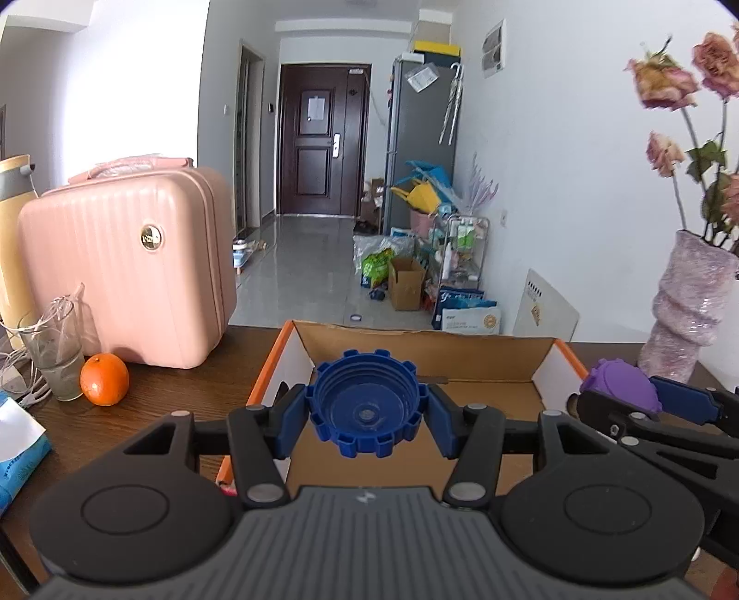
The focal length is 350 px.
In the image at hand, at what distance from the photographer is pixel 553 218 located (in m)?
1.168

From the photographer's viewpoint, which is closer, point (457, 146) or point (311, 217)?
point (457, 146)

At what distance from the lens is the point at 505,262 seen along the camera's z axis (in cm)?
162.5

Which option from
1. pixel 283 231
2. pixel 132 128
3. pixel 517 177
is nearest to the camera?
pixel 517 177

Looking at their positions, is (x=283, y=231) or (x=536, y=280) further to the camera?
(x=283, y=231)

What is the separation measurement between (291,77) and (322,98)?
1.683 ft

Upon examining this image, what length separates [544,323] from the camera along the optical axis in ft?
3.882

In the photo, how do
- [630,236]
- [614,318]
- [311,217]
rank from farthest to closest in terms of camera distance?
[311,217]
[614,318]
[630,236]

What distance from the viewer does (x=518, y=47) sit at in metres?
1.262

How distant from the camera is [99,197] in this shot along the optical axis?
0.265 meters

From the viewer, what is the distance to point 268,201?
4.102m

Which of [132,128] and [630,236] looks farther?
[132,128]

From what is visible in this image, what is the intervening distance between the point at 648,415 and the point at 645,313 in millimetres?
820

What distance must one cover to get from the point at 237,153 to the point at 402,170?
1.702 metres

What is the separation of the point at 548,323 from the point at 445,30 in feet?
10.122

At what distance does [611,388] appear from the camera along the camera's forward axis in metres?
0.142

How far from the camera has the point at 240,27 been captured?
2.240 m

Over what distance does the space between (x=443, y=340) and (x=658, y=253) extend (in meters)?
0.700

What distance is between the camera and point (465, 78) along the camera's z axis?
2192mm

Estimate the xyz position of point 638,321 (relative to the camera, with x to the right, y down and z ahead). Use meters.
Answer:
(0.704, 0.035, 0.697)

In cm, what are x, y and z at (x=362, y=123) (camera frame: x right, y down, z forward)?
(-7.4, -234.4, 395.6)

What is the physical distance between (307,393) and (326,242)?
11.418ft

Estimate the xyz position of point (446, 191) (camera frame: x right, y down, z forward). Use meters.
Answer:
(0.502, -0.738, 2.085)
